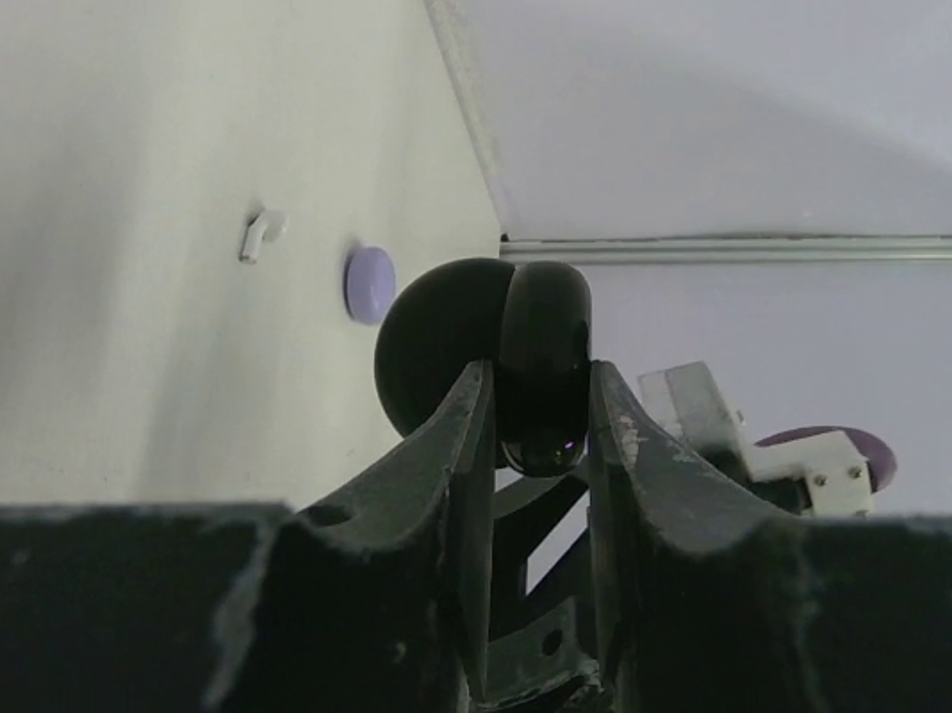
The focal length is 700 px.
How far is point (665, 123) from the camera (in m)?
0.779
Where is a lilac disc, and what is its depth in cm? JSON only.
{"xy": [369, 280], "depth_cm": 41.8}
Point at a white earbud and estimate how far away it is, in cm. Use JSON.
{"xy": [270, 223], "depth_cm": 31.4}
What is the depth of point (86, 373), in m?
0.209
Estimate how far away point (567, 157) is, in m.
0.851
